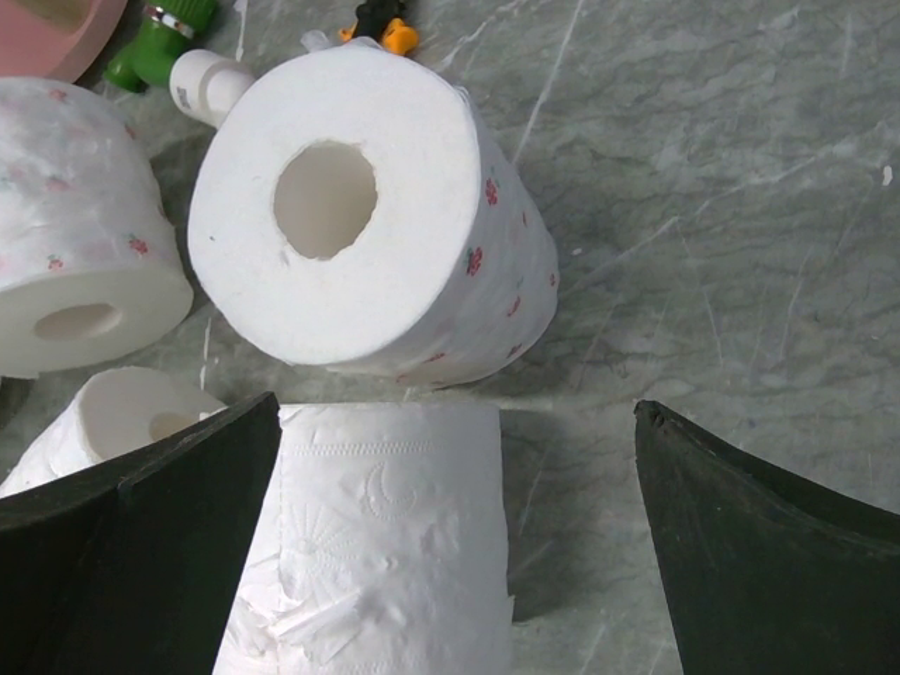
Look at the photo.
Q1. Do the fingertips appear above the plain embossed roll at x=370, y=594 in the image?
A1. Yes.

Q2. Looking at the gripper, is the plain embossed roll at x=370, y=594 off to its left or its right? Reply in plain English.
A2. To reach the plain embossed roll at x=370, y=594, the hand has to go left.

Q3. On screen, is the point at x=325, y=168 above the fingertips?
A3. Yes.

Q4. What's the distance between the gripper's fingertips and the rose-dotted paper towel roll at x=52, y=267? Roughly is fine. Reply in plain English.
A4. Distance from the claw tips to the rose-dotted paper towel roll at x=52, y=267 is estimated at 9 in.

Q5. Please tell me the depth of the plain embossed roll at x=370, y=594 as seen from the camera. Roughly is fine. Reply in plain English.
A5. The depth of the plain embossed roll at x=370, y=594 is 7 in.

